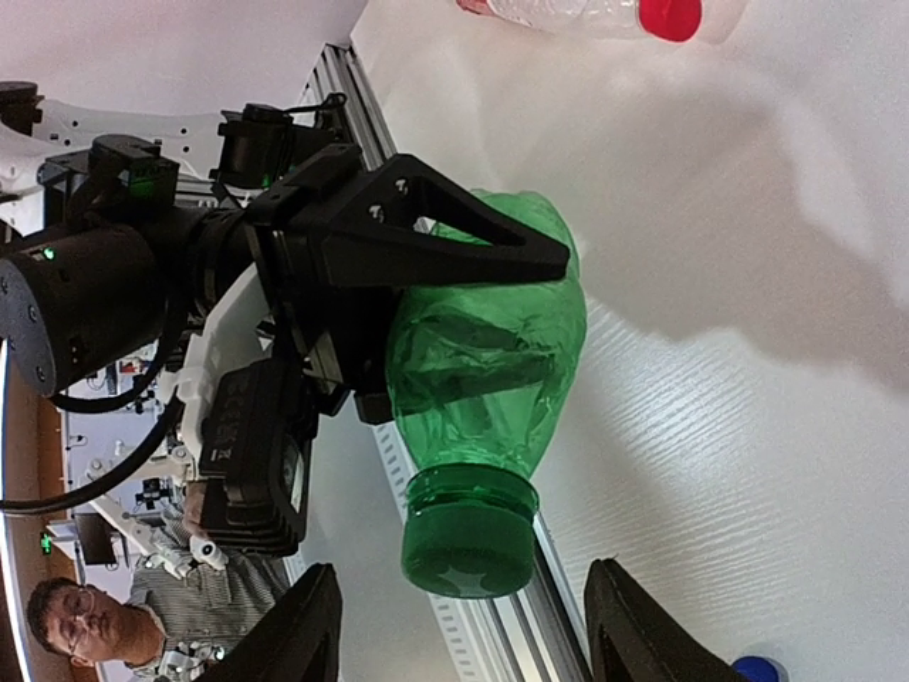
> Where should a robot be, left or right of the round red plastic cap near (673, 20), to push it away from the side edge of the picture it's nearest?
right
> Looking from the camera, on which side of the bottle near (480, 365) would you fail to find the round red plastic cap near (673, 20), right or left?
left
> Suppose a radar at the camera lens pinged once. Would the echo off the round red plastic cap near (673, 20) arrive after the echo off the green cap near (469, 532)?
yes
> Ranking the objects by how close they appear to the image's bottom edge, closest first, does the bottle near (480, 365) rank above the green cap near (469, 532)?
no
> Suppose a radar at the camera lens pinged once. Would the echo off the round red plastic cap near (673, 20) arrive after the echo off the green cap near (469, 532)?
yes
